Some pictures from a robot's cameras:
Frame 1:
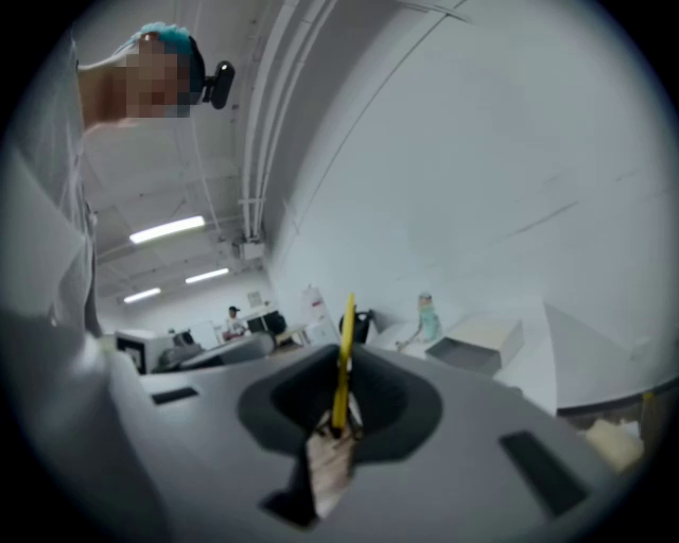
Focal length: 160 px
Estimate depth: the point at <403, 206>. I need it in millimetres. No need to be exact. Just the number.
847
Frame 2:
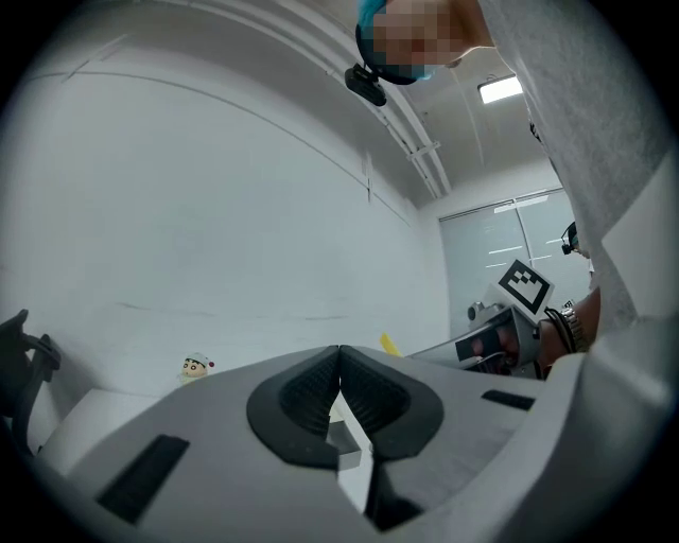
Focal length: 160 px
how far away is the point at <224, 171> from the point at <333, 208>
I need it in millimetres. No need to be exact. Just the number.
615
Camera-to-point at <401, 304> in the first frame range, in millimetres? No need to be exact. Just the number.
1039
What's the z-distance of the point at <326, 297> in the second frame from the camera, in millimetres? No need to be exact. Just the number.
829
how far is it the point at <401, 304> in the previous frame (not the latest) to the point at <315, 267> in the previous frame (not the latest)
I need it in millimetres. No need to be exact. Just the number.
1266
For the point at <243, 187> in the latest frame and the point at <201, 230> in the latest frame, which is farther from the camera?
point at <243, 187> in the latest frame
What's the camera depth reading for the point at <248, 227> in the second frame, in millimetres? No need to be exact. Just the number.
601
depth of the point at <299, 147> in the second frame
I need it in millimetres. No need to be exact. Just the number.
813
